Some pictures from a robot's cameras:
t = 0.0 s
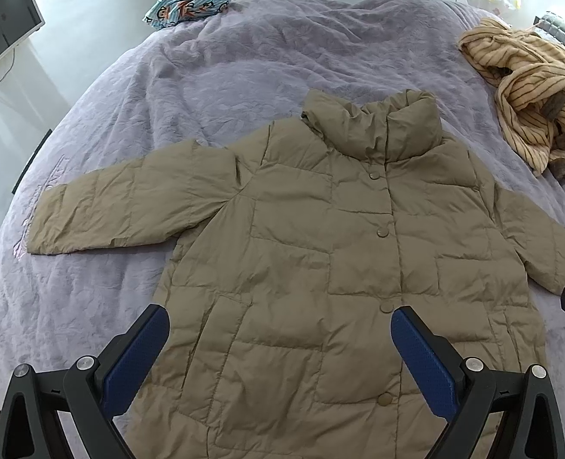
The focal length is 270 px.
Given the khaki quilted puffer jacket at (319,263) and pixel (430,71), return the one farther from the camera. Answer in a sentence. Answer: Of the two, the khaki quilted puffer jacket at (319,263) and pixel (430,71), the farther is pixel (430,71).
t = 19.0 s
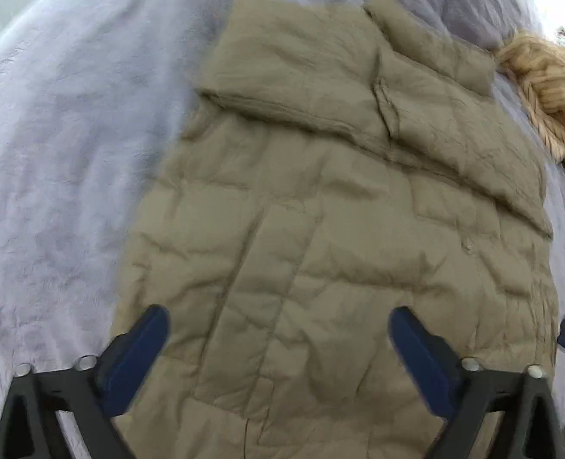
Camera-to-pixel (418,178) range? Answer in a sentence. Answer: Relative to the camera, pixel (418,178) sits at a depth of 22.3cm.
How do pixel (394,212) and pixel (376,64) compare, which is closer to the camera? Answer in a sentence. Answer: Weighing pixel (394,212) against pixel (376,64) for camera distance, the nearer is pixel (394,212).
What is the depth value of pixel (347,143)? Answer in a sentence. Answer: Looking through the camera, pixel (347,143) is about 20.6cm away.
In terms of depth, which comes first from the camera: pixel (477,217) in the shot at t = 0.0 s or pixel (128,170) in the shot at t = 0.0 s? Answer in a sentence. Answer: Comparing how far pixel (477,217) in the shot at t = 0.0 s and pixel (128,170) in the shot at t = 0.0 s are from the camera, the nearer is pixel (477,217) in the shot at t = 0.0 s.
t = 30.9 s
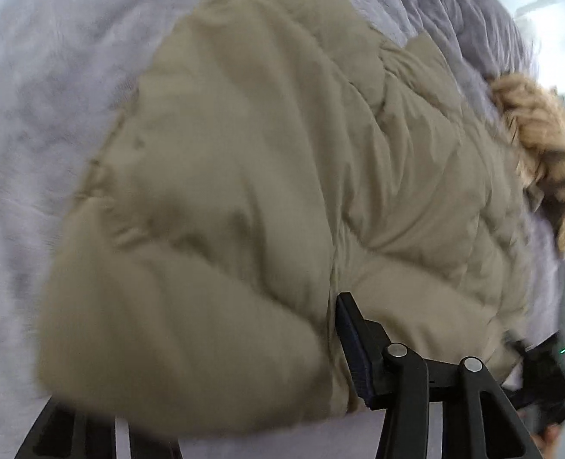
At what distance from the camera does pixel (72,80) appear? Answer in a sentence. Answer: Measured from the camera, pixel (72,80) is 10.7cm away.
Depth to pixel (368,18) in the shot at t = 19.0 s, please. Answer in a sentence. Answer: The camera is separated from pixel (368,18) in the shot at t = 19.0 s by 26.1cm.
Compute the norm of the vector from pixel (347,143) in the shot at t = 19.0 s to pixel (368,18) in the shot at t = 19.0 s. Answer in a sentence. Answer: The distance from pixel (347,143) in the shot at t = 19.0 s to pixel (368,18) in the shot at t = 19.0 s is 22.9cm.
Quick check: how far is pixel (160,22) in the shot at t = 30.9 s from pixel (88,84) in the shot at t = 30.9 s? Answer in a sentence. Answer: The estimated distance from pixel (88,84) in the shot at t = 30.9 s to pixel (160,22) in the shot at t = 30.9 s is 7.2cm.
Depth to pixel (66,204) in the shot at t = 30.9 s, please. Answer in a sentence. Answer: The distance between the lens and pixel (66,204) in the shot at t = 30.9 s is 10.5cm.
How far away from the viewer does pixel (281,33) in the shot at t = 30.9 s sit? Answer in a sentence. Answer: The distance between the camera and pixel (281,33) in the shot at t = 30.9 s comes out to 11.2cm.
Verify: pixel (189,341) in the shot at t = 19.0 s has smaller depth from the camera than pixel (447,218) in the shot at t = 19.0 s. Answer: Yes
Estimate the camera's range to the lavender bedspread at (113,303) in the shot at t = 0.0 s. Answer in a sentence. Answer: The depth at the lavender bedspread at (113,303) in the shot at t = 0.0 s is 40.1cm.
